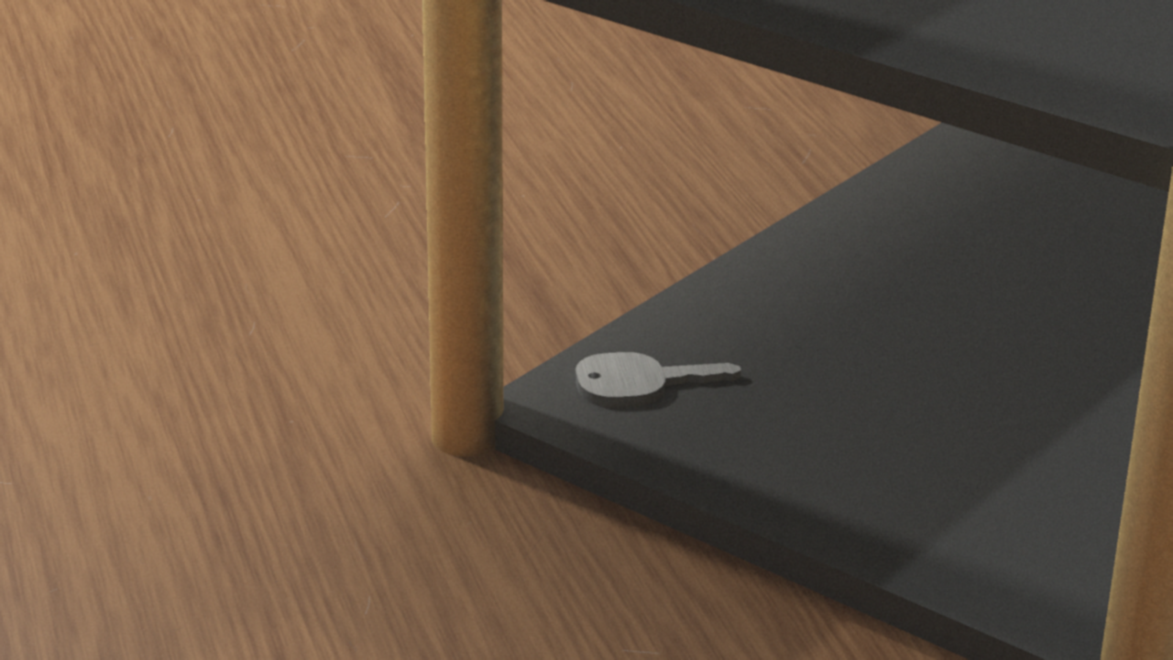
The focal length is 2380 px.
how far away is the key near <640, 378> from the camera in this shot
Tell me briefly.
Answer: 720 millimetres from the camera.
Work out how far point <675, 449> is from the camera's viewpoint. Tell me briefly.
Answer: 692 millimetres or so.
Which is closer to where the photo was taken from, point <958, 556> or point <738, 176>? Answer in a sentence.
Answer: Point <958, 556> is the nearer one.
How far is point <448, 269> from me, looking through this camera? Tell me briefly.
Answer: Estimated at 677 millimetres.
